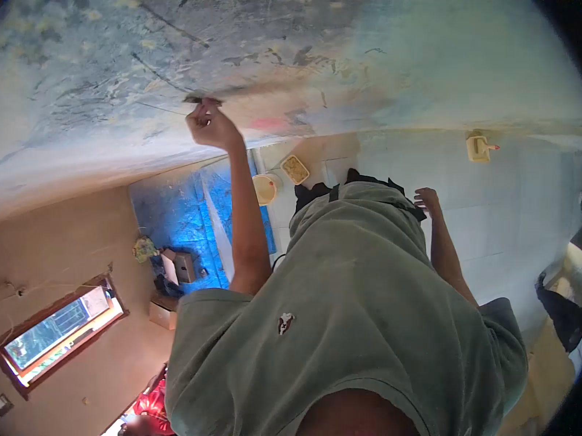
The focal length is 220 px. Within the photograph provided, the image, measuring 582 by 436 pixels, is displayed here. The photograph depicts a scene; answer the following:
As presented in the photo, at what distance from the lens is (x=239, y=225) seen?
0.40m

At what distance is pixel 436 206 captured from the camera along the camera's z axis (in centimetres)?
51.7

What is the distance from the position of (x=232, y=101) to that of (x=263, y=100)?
0.247 ft

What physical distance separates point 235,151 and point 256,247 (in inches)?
7.21

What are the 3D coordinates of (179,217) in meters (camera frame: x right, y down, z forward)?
(-0.928, -0.007, 1.718)

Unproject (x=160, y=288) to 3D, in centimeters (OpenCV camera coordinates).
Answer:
(-147.3, 81.5, 215.8)

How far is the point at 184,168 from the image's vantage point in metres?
1.57

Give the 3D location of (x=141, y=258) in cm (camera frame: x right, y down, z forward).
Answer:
(-149.0, 41.0, 185.8)

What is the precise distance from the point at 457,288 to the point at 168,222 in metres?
2.00

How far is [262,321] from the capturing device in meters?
0.22

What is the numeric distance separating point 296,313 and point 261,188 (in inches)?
45.60

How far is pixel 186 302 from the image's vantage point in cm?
27.3

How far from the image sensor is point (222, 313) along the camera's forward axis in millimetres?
249

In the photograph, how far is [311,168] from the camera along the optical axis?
4.519ft

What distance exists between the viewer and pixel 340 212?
15.89 inches

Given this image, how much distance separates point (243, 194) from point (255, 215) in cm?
4.5

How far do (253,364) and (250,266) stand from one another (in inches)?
8.66

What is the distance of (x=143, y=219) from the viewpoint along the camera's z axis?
1.84m
